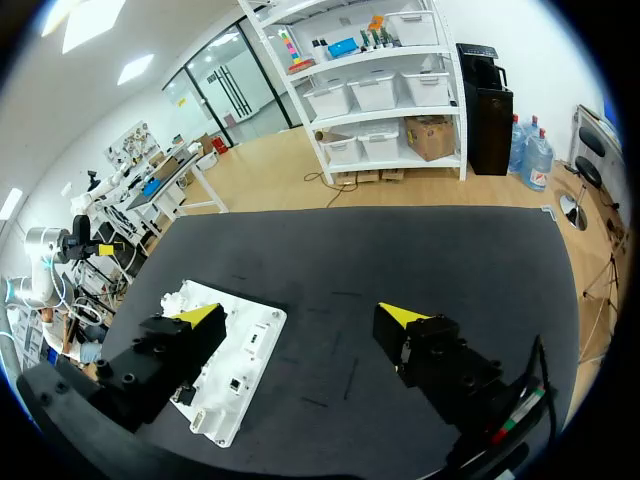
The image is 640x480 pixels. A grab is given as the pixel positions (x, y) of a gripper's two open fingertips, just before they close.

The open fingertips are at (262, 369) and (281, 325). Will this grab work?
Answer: No

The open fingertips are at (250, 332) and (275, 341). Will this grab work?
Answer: Yes

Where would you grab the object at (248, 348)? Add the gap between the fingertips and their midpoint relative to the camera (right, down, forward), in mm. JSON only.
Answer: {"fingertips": [[242, 333], [278, 356]], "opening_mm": 77, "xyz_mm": [-72, 158, 270]}

